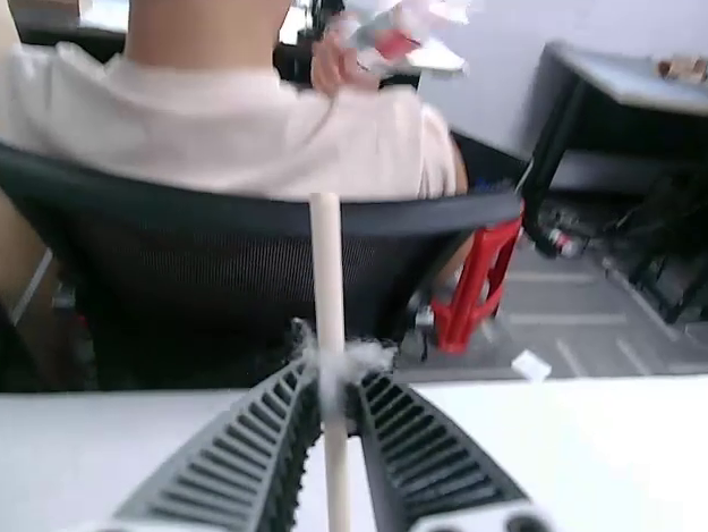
distance from camera to the spot at (597, 167), in mm? Format: JSON
Answer: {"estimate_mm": 2318}
distance from camera to the spot at (624, 260), in mm? Format: JSON
Answer: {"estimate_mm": 2128}
distance from camera to the spot at (543, 494), in mm? Format: JSON
Answer: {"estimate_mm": 417}
distance from camera to the spot at (142, 273), in mm? Format: JSON
Answer: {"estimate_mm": 504}
distance from camera to the spot at (496, 207), in mm? Format: JSON
Answer: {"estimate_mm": 434}
